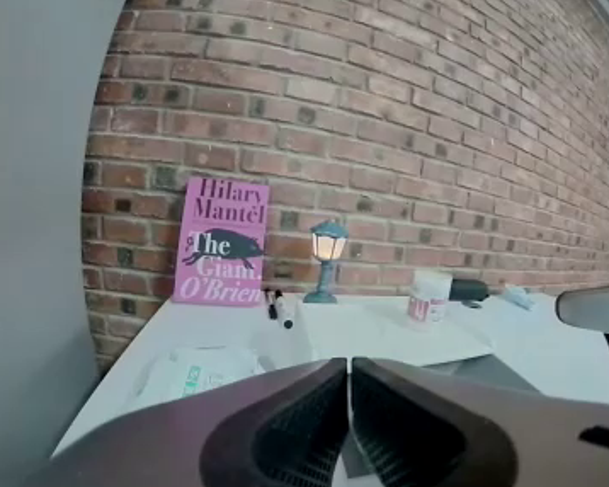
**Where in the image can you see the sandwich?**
I can't see the sandwich here.

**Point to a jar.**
[431, 298]

